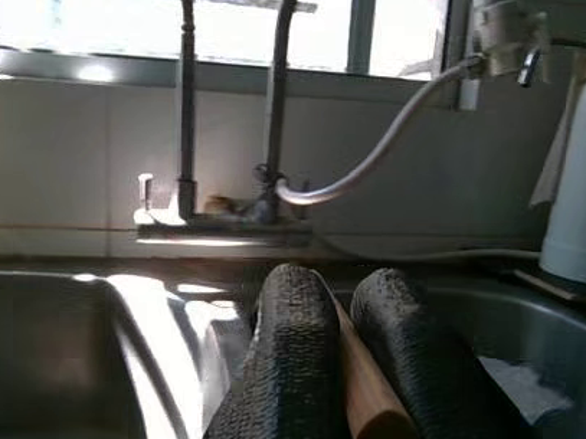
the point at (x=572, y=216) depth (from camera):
0.628 metres
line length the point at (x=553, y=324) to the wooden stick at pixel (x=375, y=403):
0.576 metres
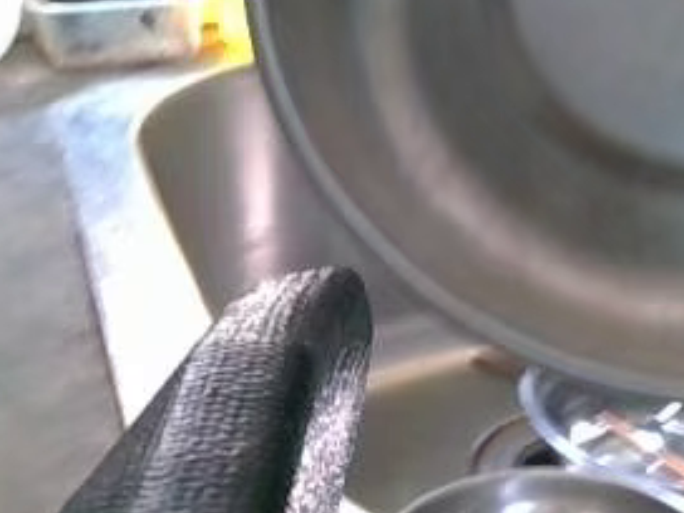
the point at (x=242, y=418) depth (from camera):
0.070 metres
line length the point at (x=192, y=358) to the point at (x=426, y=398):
0.515 metres
